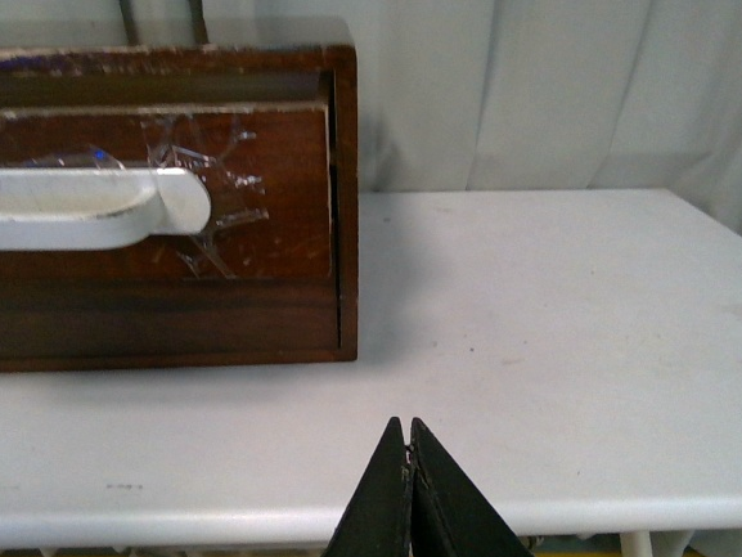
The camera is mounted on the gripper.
Prompt: Along the line the hand is pointing, how far ahead of the fingertips does the drawer seen at column 273, row 180 lie? Give it in m.
Response: Approximately 0.155 metres

Prompt: how much sideways and how much vertical for the gripper to target the drawer seen at column 273, row 180
Give it in m.
Response: 0.043 metres left, 0.006 metres up

